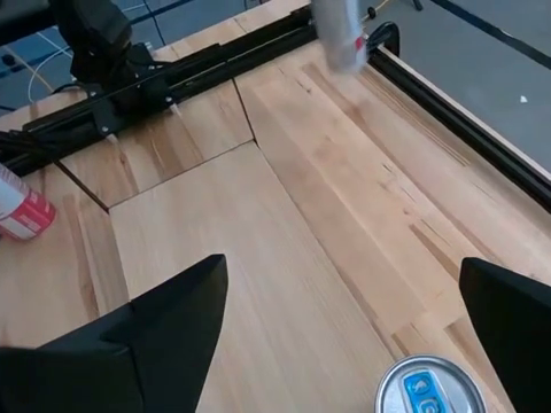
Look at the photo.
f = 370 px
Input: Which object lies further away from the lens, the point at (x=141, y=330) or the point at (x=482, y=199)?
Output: The point at (x=482, y=199).
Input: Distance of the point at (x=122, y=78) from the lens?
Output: 58.3 cm.
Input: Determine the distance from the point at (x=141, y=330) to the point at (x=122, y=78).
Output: 59.5 cm.
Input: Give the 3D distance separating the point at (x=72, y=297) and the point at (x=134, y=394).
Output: 46.7 cm.
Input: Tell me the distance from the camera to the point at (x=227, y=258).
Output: 39.9 cm.
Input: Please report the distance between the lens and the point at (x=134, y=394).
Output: 6.3 cm.
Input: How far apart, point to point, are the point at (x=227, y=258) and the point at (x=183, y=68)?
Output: 40.7 cm.
